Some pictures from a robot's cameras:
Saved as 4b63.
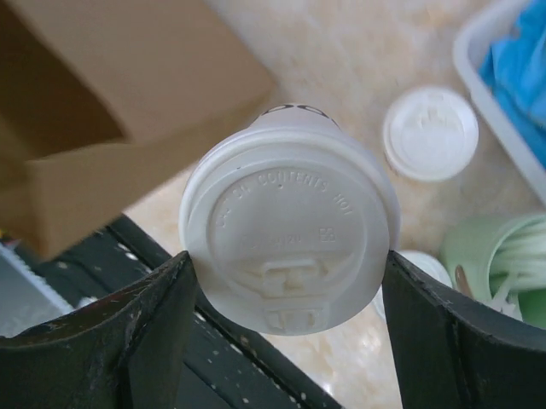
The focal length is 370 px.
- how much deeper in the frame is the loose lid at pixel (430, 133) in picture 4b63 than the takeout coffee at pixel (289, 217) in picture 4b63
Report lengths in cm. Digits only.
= 19.9
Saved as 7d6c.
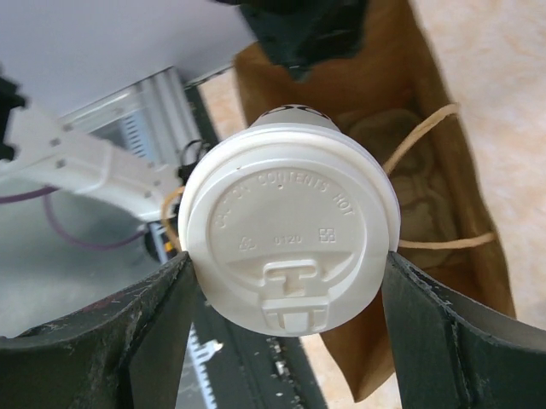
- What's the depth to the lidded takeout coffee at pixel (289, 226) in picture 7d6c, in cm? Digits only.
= 13.8
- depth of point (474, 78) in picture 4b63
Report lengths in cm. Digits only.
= 34.3
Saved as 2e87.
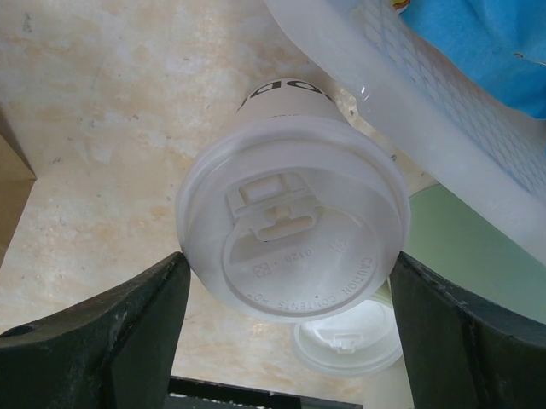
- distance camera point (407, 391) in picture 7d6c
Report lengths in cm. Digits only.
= 10.9
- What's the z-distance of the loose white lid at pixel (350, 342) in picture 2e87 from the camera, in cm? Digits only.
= 30.0
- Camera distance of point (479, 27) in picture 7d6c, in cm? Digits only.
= 60.5
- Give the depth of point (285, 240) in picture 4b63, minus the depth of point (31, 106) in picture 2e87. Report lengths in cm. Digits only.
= -8.9
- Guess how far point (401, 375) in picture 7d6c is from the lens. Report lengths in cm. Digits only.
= 11.6
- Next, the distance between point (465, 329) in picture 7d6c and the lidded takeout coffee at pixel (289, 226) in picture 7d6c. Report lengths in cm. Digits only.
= 7.6
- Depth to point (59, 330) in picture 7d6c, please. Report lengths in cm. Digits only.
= 7.6
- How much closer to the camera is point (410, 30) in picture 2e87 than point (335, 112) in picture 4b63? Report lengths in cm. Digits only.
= 31.6
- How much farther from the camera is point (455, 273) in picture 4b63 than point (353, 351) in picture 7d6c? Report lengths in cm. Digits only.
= 11.3
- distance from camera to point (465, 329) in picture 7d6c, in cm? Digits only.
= 7.2
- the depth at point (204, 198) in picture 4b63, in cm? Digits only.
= 13.4
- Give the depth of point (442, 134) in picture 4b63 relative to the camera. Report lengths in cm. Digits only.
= 33.4
